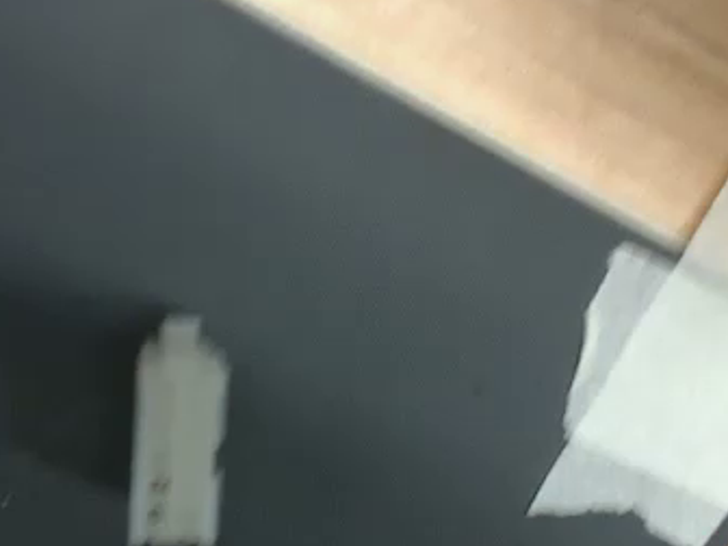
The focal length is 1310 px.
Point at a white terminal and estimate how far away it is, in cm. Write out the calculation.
Location: (183, 371)
Edge pixels: (136, 430), (222, 434)
Size in the image = sqrt((222 - 136)**2 + (434 - 430)**2) = 86 px
Actual size ~ 1.2 cm
Depth = focal length * actual size / size in the image = 1310 * 1.2 / 86 = 18.3 cm
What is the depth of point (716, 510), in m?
0.213
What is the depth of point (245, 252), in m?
0.192
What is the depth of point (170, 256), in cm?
19.1
